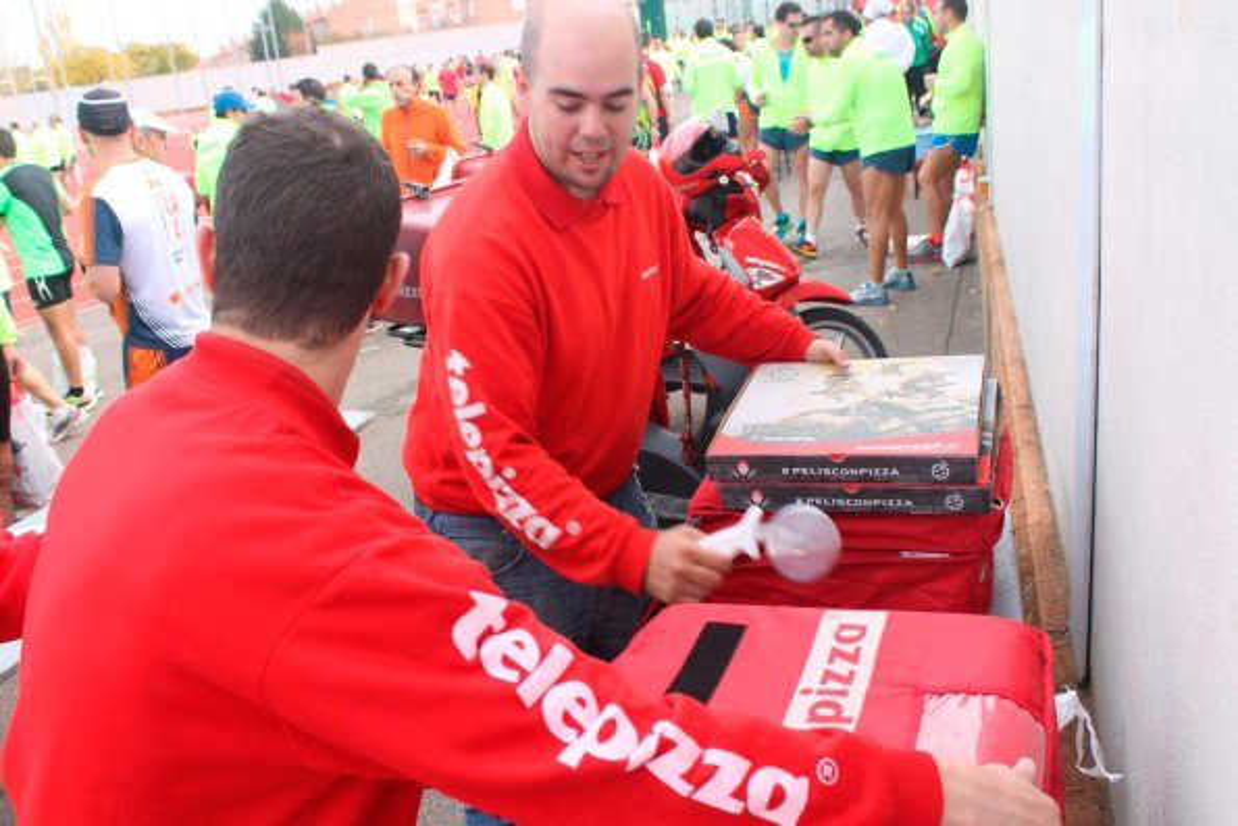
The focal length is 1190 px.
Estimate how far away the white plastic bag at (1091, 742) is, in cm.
204.6
